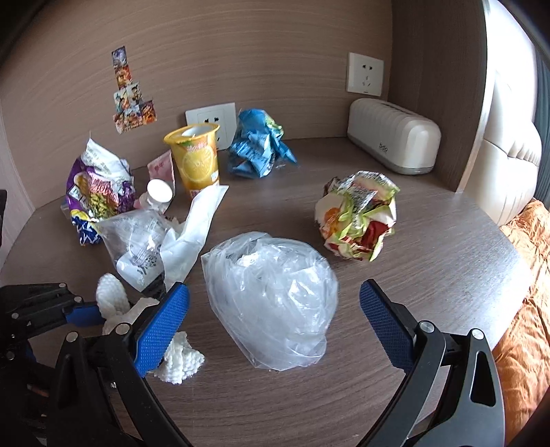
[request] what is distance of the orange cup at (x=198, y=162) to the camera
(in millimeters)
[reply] around 184 millimeters
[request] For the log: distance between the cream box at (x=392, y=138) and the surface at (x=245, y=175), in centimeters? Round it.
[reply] around 23 centimeters
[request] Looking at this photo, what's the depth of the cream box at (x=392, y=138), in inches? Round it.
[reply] around 10 inches
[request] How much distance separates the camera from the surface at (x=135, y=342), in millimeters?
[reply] around 59 millimeters
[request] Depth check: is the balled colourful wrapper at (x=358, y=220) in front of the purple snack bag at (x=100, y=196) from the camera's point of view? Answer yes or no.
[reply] yes
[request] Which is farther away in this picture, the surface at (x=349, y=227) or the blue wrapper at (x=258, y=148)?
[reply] the blue wrapper at (x=258, y=148)
